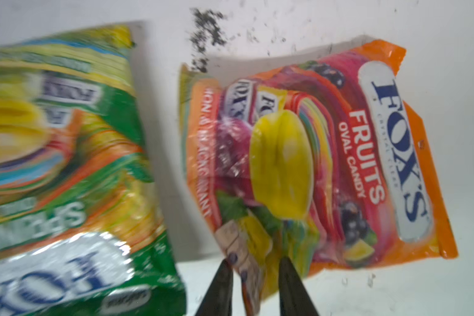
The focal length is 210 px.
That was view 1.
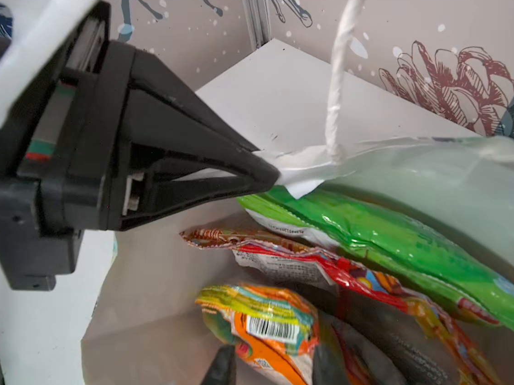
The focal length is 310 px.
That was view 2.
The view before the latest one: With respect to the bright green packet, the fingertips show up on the right side of the frame.
